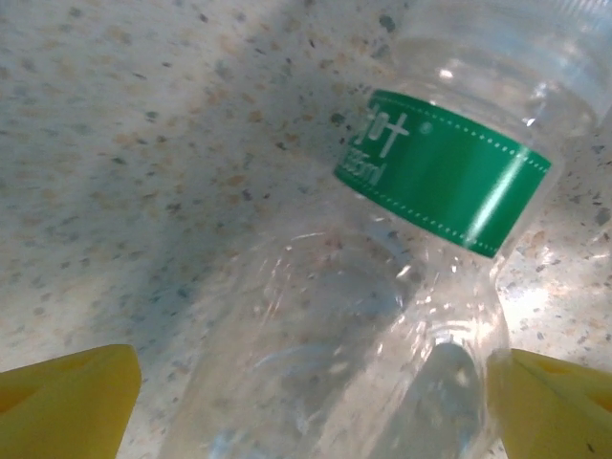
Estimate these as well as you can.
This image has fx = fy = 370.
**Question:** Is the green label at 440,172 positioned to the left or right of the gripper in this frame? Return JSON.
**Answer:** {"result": "right"}

